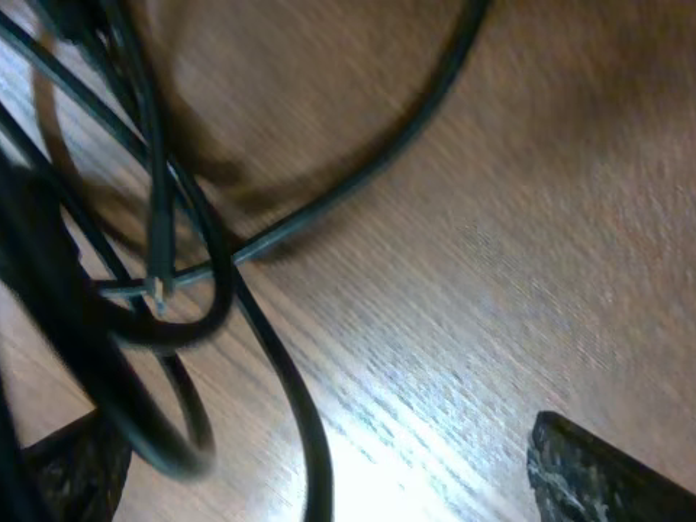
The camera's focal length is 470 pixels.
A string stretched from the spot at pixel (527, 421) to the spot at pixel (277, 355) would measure 8.7 cm.
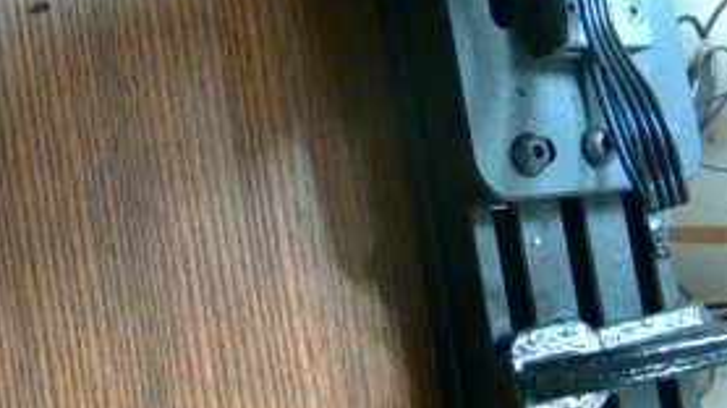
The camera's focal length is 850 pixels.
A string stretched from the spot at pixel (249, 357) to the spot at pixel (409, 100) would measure 7.2 cm.
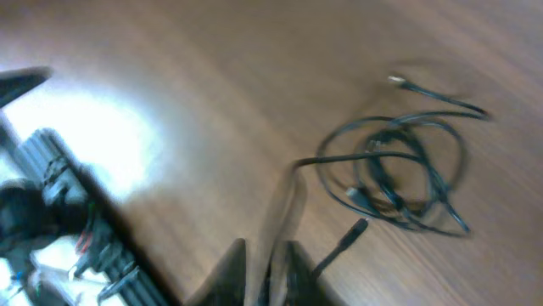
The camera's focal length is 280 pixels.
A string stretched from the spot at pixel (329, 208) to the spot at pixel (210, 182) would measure 20.0 cm.
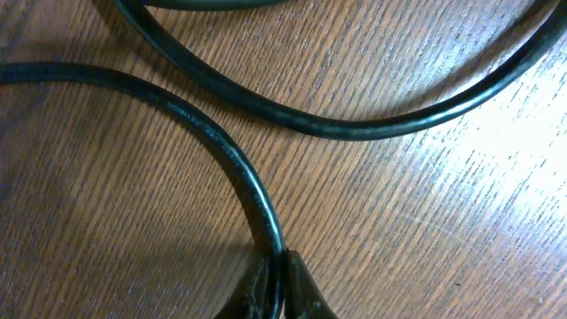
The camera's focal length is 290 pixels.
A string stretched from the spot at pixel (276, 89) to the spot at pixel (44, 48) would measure 7.3 cm.
